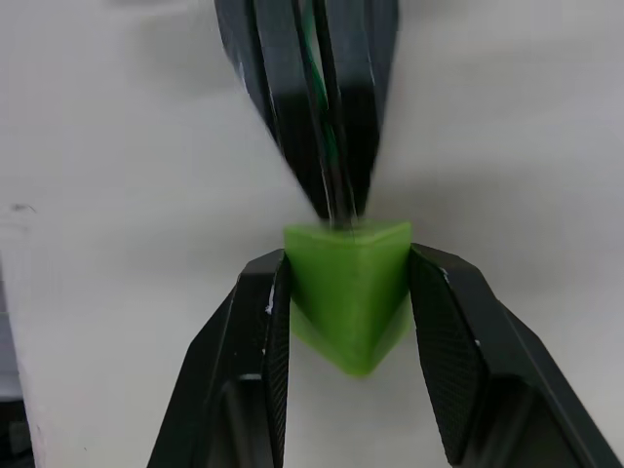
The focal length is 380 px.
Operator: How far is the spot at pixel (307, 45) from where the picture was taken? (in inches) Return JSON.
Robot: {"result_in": 2.9}
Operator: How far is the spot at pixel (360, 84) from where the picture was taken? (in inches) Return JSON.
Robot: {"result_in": 2.9}
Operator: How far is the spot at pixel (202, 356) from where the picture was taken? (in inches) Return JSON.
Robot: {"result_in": 2.4}
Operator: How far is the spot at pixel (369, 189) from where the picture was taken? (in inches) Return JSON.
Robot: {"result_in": 3.5}
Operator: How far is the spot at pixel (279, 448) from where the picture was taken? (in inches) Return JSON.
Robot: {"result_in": 2.6}
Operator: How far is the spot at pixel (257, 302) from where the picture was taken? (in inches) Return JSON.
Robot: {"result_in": 2.7}
